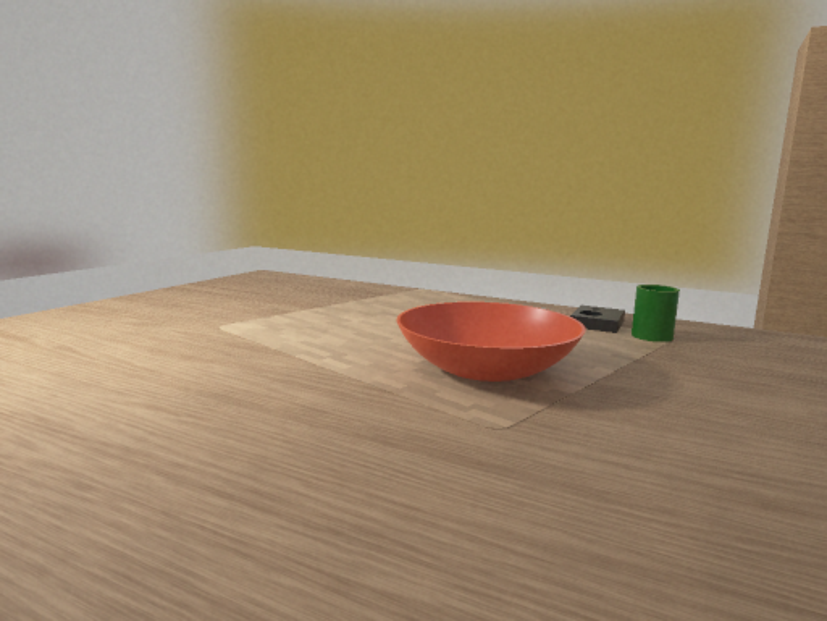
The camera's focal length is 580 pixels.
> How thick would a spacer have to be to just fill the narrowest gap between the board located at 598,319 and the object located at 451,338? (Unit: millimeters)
119
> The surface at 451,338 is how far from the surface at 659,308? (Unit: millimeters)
243
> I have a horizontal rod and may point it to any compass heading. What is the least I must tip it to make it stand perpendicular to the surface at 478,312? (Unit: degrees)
32
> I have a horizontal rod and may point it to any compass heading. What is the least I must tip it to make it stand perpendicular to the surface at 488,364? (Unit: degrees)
40
